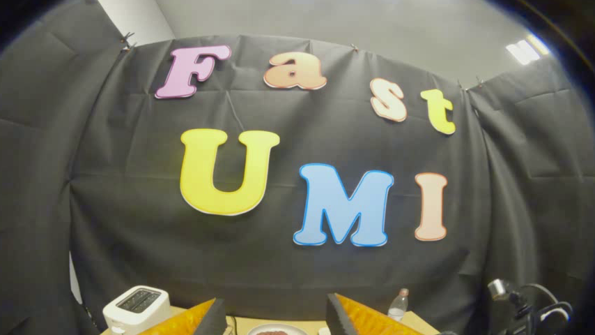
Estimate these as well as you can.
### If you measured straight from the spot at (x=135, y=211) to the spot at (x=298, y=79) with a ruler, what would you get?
89.5cm

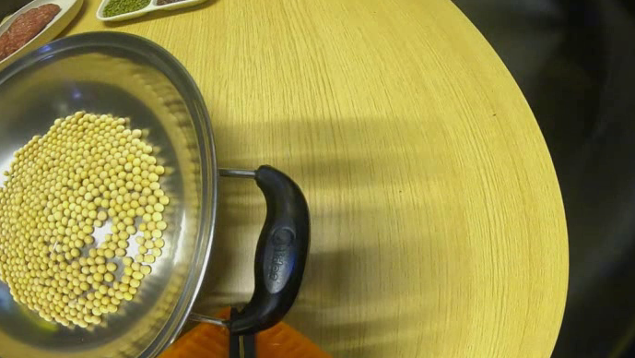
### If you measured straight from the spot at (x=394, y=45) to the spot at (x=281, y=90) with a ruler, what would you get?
13.8cm

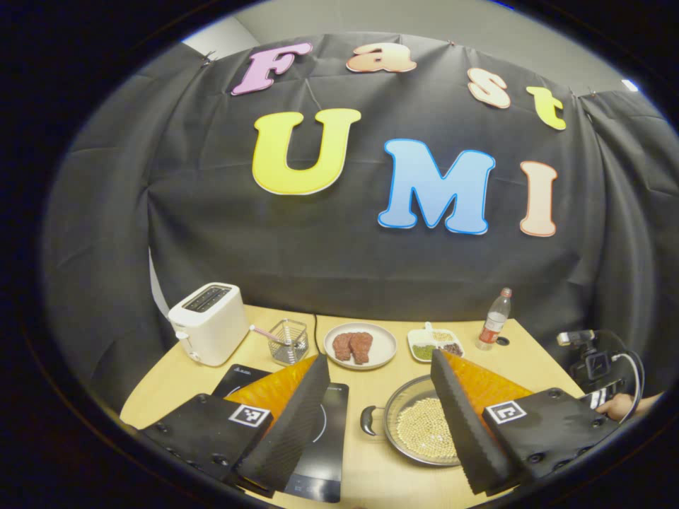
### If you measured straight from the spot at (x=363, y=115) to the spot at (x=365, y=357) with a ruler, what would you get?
83.2cm

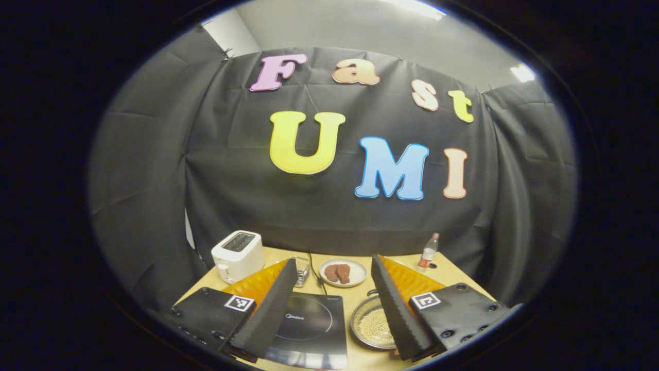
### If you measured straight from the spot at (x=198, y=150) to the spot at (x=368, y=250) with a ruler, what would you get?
117.5cm

